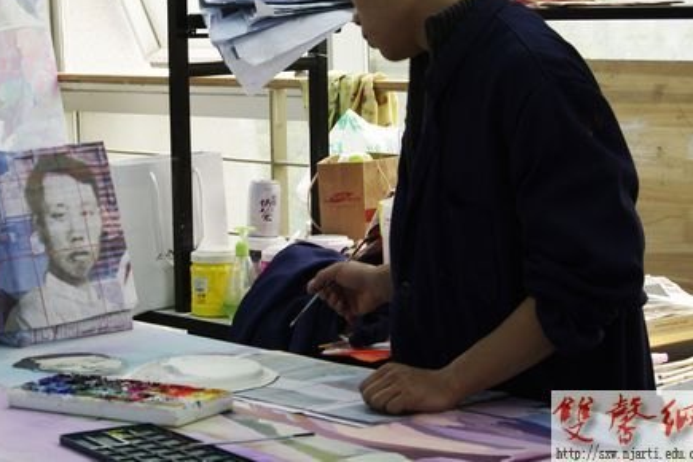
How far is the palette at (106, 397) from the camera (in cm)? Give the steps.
Edges: (14, 387), (227, 411)
Physical span: about 26.7 cm
Span in the image = sqrt((227 - 14)^2 + (411 - 387)^2) = 214 px
Focal length: about 1990 px
Distance = focal length * physical span / span in the image = 1990 * 26.7 / 214 = 248.3 cm
